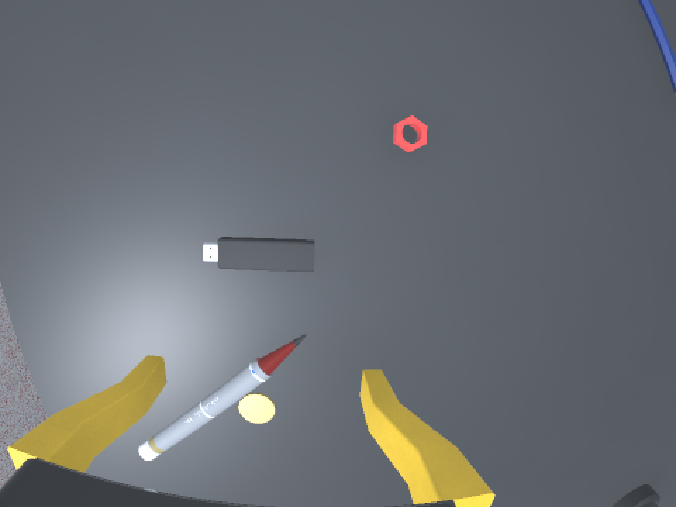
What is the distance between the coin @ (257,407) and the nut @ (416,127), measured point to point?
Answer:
14.8 cm
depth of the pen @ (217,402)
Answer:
15.5 cm
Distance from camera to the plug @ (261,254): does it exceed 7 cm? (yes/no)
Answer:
Yes
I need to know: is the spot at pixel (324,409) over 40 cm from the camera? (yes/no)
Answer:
No
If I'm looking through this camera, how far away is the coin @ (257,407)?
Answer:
16.5 cm
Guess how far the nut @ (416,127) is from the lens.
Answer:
14.5 cm
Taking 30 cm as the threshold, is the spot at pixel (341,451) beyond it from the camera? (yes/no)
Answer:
No
